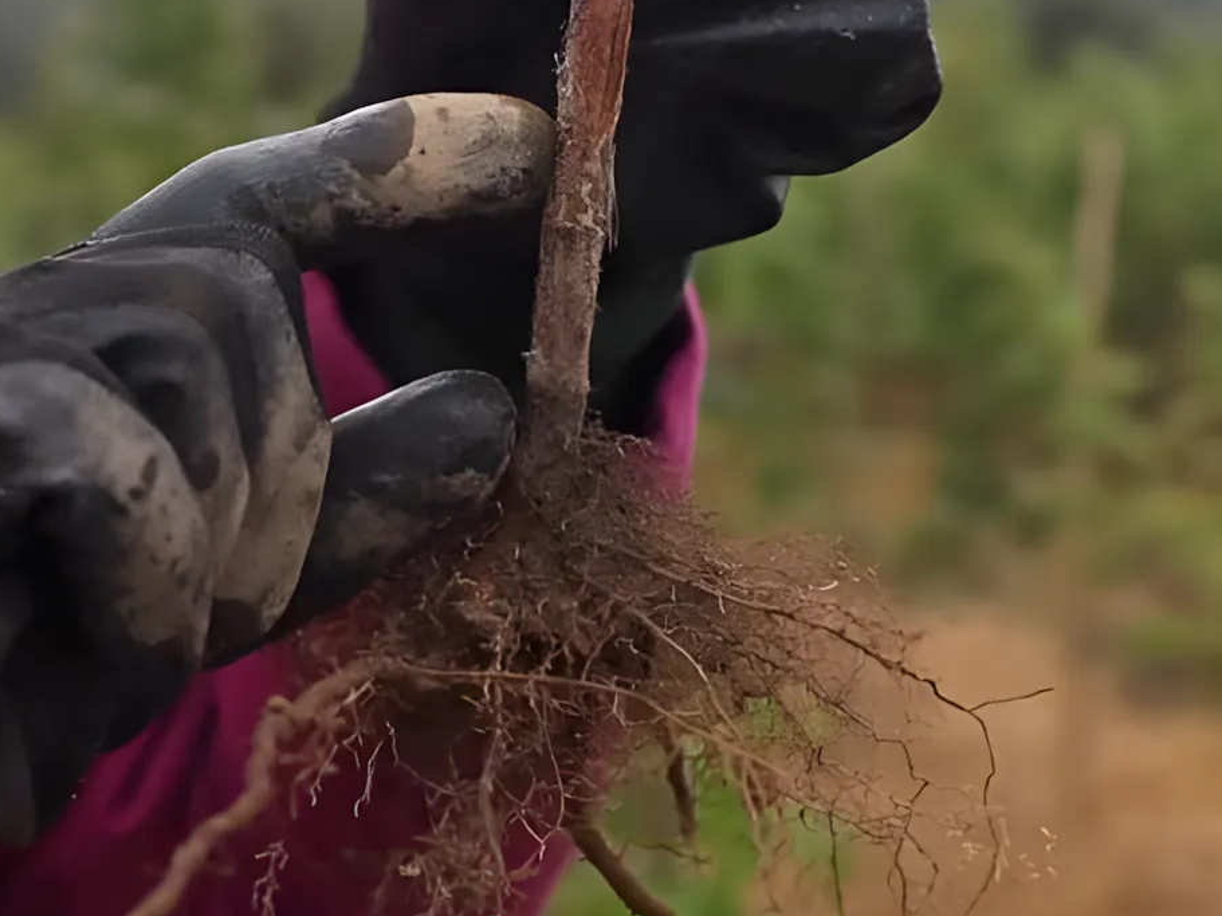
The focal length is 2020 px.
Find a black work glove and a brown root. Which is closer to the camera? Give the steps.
Black work glove: at (52, 533), depth ≈ 32.4 cm
Brown root: at (611, 710), depth ≈ 43.5 cm
Comparison: 32.4 < 43.5
Answer: black work glove
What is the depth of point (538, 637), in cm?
43.5
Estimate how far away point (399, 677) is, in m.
0.434
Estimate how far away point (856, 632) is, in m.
0.465
